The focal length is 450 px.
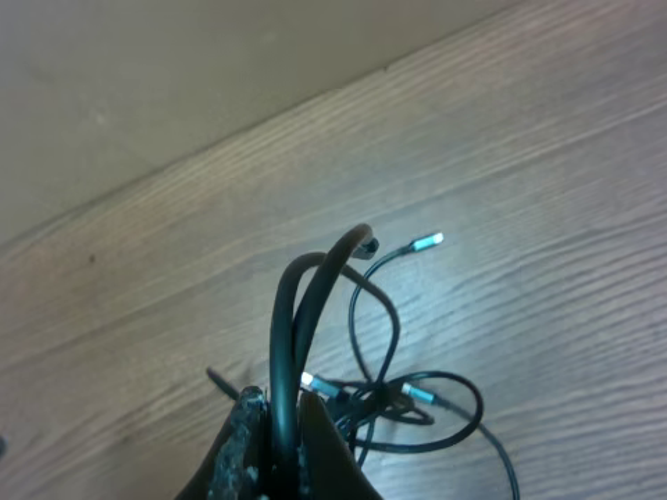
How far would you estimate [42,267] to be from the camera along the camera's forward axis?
21.42 inches

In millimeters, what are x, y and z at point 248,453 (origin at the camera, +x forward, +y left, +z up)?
(65, 13, -30)

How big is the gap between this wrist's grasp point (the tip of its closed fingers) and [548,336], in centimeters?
37.1

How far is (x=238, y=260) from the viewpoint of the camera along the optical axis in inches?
19.26

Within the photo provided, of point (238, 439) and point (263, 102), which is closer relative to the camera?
point (238, 439)

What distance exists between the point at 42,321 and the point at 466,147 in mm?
530

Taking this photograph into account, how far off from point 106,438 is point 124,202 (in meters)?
0.275

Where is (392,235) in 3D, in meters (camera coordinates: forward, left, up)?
(0.460, -0.058, 0.015)

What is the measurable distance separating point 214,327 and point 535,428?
0.314 meters

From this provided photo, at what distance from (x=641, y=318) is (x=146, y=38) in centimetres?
48.3

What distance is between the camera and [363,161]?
0.488m

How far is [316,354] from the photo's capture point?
0.445 m

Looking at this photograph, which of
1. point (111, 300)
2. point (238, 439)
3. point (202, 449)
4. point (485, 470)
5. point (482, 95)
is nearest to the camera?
point (238, 439)

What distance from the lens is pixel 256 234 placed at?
0.492 metres

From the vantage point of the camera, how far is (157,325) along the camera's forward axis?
489mm

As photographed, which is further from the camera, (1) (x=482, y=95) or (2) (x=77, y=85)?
(1) (x=482, y=95)

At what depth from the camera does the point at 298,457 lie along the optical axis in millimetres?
72

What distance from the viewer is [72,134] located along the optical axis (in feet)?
1.454

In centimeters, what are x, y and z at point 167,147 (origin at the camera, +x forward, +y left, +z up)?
(51.4, 19.6, 12.0)

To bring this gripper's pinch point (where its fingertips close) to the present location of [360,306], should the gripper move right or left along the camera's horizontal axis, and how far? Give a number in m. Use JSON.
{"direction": "right", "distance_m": 0.034}

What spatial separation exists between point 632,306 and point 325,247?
27.4cm

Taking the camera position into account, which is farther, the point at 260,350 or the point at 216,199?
the point at 216,199

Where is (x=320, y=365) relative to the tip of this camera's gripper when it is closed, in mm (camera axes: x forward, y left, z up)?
(347, 5, -79)

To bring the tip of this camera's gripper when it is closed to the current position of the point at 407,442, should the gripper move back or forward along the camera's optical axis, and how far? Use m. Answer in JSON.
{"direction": "forward", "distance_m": 0.314}

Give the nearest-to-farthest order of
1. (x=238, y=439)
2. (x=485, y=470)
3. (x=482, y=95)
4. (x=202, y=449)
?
1. (x=238, y=439)
2. (x=485, y=470)
3. (x=202, y=449)
4. (x=482, y=95)

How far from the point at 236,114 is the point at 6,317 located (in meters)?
0.391

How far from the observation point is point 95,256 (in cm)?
53.1
